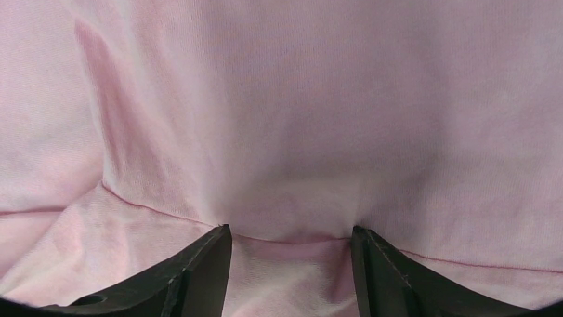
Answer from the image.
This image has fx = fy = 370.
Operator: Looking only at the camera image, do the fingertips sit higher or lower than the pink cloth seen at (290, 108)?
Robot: lower
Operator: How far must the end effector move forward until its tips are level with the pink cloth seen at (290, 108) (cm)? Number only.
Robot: 2.8
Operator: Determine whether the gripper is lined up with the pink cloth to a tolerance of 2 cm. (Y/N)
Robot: N
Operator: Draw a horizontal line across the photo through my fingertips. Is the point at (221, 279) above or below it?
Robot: below
